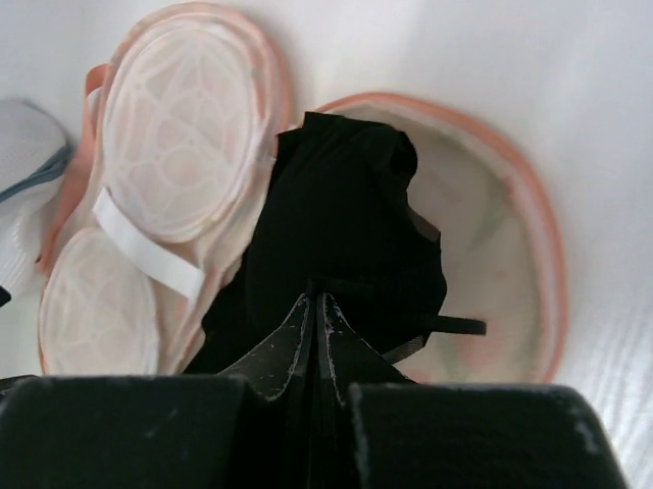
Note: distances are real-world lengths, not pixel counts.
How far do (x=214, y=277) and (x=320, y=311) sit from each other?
0.482 ft

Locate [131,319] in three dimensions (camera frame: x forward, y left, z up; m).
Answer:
(0.295, 0.145, -0.053)

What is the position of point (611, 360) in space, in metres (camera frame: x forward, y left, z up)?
(0.170, -0.123, -0.048)

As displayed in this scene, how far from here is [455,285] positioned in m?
0.199

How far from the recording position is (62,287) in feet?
1.096

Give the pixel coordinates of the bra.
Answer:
[348, 223]

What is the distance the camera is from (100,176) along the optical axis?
0.323 metres

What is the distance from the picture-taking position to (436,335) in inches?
7.99

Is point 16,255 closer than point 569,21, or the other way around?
point 569,21

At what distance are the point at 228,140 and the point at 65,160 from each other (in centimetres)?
18.4

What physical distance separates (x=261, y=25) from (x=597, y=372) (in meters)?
0.270

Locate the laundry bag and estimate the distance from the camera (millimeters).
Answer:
(509, 223), 186 millimeters

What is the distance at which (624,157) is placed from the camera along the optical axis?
169mm

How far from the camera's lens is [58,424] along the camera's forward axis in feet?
0.104

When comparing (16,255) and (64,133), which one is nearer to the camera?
(16,255)

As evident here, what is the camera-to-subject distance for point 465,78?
199 millimetres

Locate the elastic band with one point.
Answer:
(143,245)

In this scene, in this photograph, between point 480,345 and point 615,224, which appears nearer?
point 615,224

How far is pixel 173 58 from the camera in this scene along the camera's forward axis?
0.276m

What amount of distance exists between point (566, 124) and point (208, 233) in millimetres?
203
